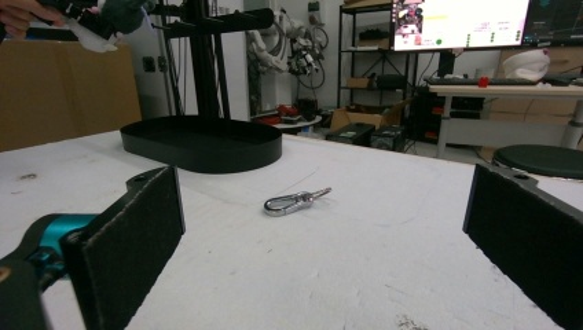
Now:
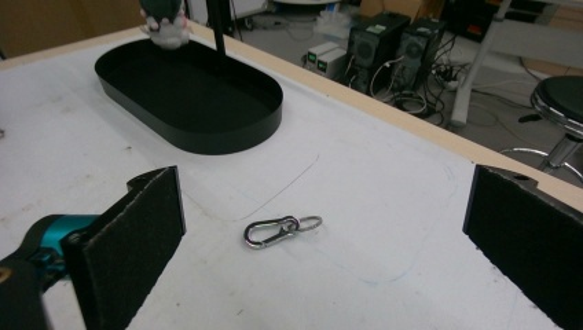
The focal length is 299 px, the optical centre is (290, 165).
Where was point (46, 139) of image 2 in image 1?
[74, 175]
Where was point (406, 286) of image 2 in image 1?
[417, 225]
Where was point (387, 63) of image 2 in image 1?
hidden
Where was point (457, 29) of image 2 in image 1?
[415, 137]
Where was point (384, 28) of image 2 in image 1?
[354, 133]
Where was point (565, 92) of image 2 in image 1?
[517, 155]
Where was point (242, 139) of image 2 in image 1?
[252, 157]
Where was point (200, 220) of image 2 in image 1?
[221, 206]
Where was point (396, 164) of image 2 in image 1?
[386, 167]
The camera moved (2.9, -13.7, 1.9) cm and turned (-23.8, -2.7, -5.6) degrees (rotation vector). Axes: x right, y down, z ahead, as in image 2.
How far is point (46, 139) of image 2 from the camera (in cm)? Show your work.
Match in image 1: (74, 175)
Lens distortion: small
With the camera's turn undone = (74, 175) rotated by (23.8, 2.7, 5.6) degrees = (83, 24)
Shift in y = 24 - 139 = -115 px
Pixels from centre = 24 - 165 = -141 px
Depth = (focal length * move down - pixels from centre * move ahead) / shift = (299 * (-13.7) - (-141) * 1.9) / (-115) = (-4096.3 - (-267.9)) / (-115) = -3828.4 / (-115) = 33.3 cm
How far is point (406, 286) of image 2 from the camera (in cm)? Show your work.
Match in image 1: (417, 225)
Lens distortion: small
With the camera's turn undone = (417, 225) rotated by (23.8, 2.7, 5.6) degrees = (433, 112)
Shift in y = 112 - 286 = -174 px
Pixels from centre = 112 - 165 = -53 px
Depth = (focal length * move down - pixels from centre * move ahead) / shift = (299 * (-13.7) - (-53) * 1.9) / (-174) = (-4096.3 - (-100.7)) / (-174) = -3995.6 / (-174) = 23.0 cm
